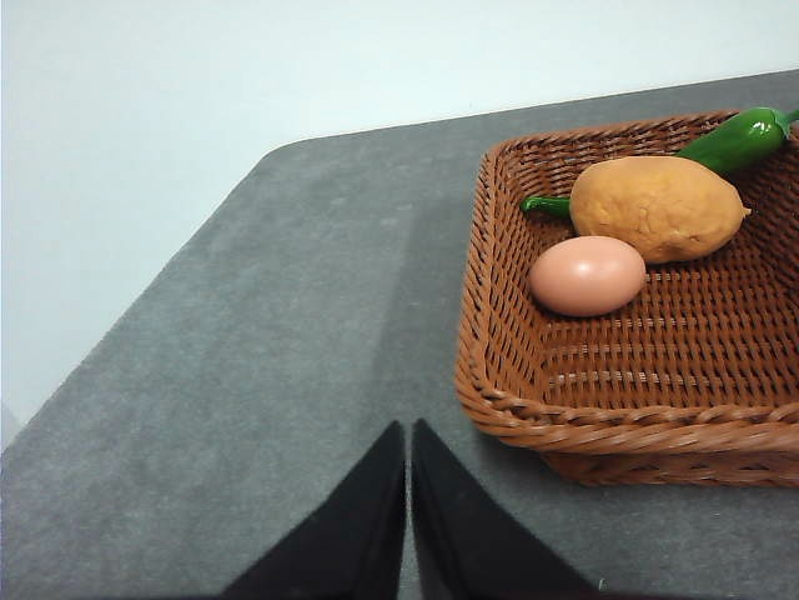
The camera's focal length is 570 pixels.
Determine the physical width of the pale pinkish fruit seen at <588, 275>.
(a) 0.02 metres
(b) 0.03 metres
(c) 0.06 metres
(c) 0.06 metres
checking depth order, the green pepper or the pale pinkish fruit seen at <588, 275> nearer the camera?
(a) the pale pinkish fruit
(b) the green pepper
(a) the pale pinkish fruit
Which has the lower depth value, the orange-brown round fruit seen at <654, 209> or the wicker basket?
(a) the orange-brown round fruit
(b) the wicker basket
(b) the wicker basket
